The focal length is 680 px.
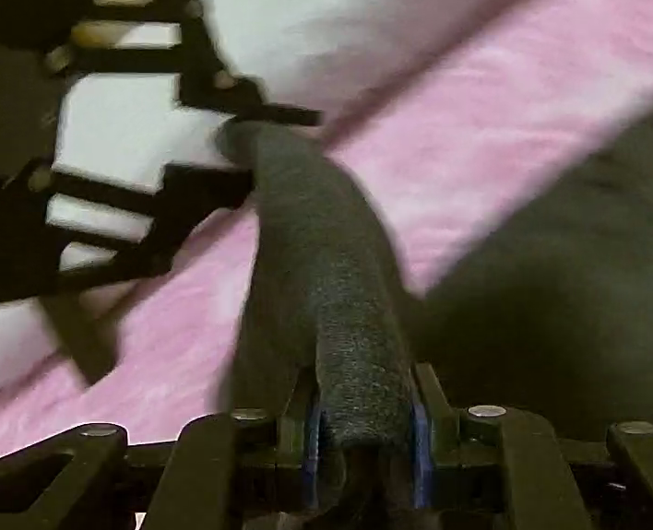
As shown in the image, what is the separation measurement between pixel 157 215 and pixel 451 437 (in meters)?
0.216

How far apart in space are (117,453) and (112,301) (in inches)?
30.32

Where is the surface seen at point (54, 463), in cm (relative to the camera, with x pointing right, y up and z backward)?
(-3.6, -2.6, -8.3)

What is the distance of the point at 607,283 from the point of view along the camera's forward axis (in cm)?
30.6

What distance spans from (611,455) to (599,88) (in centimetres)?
37.4

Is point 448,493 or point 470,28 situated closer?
point 448,493

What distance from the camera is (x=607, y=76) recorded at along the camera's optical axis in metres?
0.405

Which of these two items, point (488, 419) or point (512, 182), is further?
point (512, 182)

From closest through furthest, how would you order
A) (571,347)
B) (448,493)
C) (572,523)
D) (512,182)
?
(572,523) < (448,493) < (571,347) < (512,182)

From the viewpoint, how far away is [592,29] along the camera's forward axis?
431 millimetres

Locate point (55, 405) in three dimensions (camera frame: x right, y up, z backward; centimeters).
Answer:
(-36.0, -19.0, -85.2)

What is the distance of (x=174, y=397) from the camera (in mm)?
639

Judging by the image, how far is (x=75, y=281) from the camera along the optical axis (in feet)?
0.875

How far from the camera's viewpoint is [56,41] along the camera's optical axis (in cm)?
22.2

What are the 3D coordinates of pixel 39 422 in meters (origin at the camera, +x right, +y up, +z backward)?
(-0.394, -0.220, -0.866)

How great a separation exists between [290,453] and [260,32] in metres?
0.538

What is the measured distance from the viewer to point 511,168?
44.0cm

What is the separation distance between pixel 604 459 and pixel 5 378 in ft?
3.469

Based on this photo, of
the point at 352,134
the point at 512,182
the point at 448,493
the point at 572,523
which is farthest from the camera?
the point at 352,134

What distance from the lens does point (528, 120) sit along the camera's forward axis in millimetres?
444

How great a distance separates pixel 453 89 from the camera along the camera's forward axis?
520 mm

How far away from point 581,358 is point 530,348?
0.030 metres
